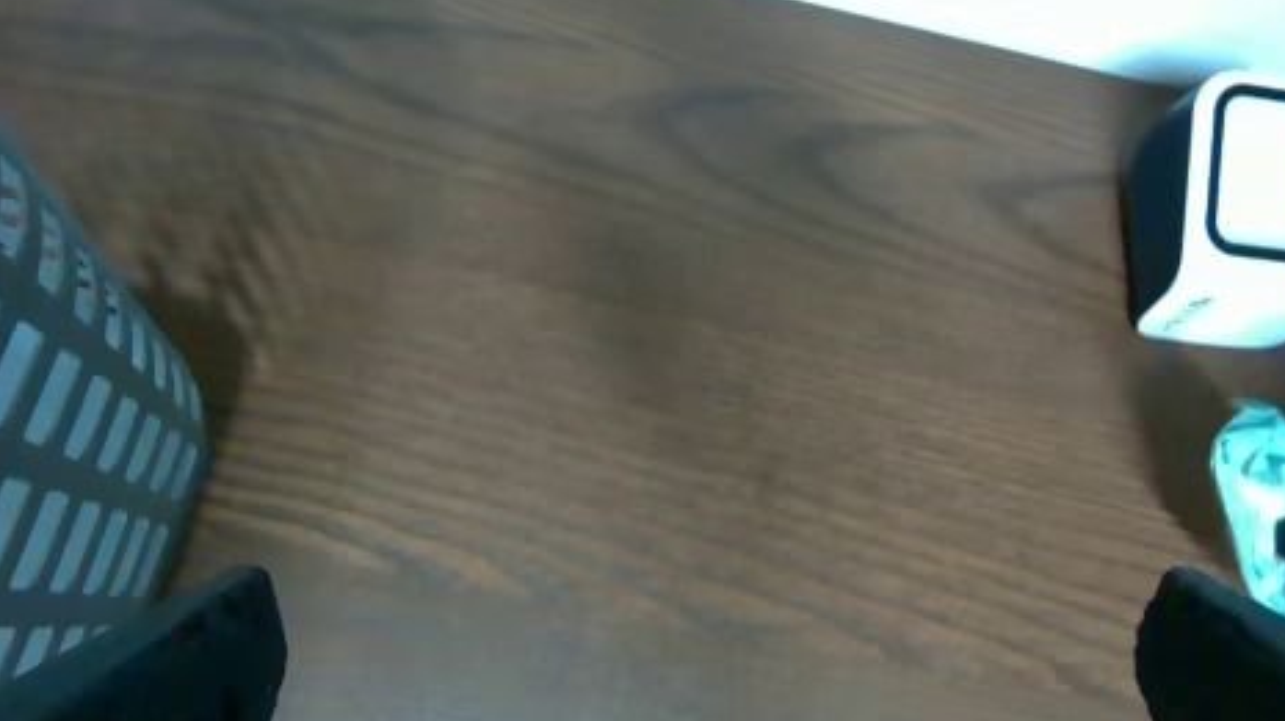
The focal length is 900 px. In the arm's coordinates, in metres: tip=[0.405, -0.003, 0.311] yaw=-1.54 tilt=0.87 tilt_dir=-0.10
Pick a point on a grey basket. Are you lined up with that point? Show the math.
Grey basket: at (12, 410)
Going straight down, the gripper lands at: (589, 663)
Error right in the picture ≈ -0.155 m
Error up in the picture ≈ 0.055 m
Picture right, in the arm's axes = (cos(yaw), sin(yaw)) = (cos(-1.54), sin(-1.54)) = (0.031, -1.000)
Picture up, in the arm's axes = (-sin(yaw), cos(yaw)) = (1.000, 0.031)
Move = error right × picture right + error up × picture up = -0.155 × (0.031, -1.000) + 0.055 × (1.000, 0.031) = (0.050, 0.157) m
New position = tip + move = (0.405, -0.003) + (0.050, 0.157) = (0.455, 0.154) m
Distance to move = √(0.050² + 0.157²) = 0.165 m
Lined up (within 0.02 m)? 0.165 ≥ 0.02, so no
